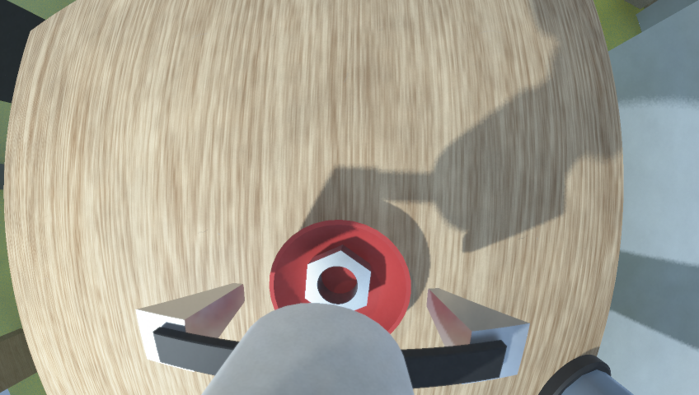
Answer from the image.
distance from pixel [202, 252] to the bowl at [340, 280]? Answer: roughly 10.8 centimetres
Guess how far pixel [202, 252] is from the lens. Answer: roughly 20.5 centimetres
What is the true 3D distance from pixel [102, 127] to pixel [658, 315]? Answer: roughly 72.8 centimetres
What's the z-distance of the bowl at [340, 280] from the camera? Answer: roughly 19.7 centimetres
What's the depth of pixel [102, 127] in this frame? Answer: roughly 20.8 centimetres
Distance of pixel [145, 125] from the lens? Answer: roughly 20.6 centimetres
